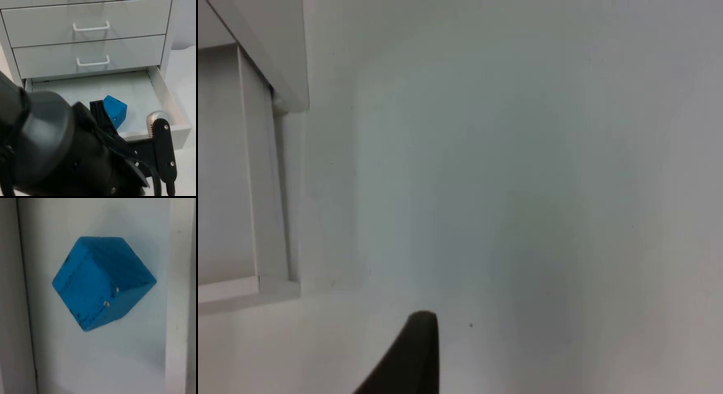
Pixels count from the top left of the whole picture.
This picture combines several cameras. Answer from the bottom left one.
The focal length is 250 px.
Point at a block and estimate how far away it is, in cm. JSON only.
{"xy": [102, 281], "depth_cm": 17.1}
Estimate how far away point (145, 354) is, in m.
0.230
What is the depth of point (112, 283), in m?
0.167
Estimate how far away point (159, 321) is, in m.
0.213
